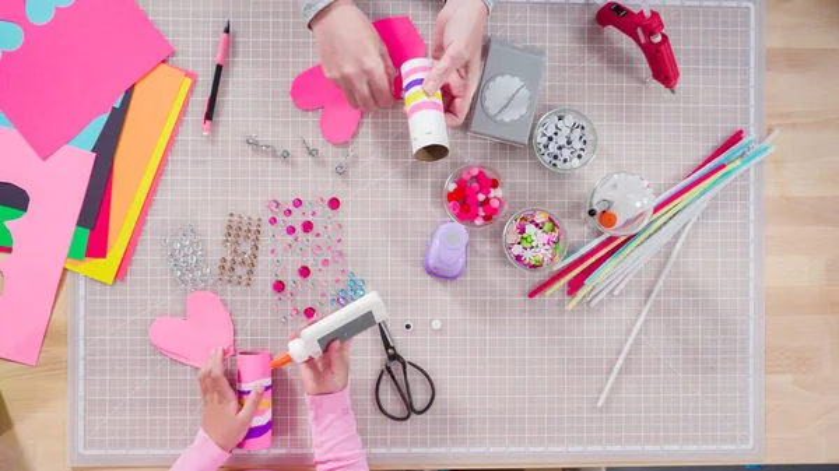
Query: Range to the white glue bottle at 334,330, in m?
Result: Its depth is about 1.13 meters.
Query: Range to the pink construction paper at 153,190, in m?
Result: Its depth is about 1.19 meters.
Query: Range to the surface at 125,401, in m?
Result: Its depth is about 1.19 meters.
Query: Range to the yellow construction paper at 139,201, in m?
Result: Its depth is about 1.18 meters.
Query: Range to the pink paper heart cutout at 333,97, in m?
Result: Its depth is about 1.19 meters.
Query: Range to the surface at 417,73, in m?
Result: Its depth is about 1.07 meters.
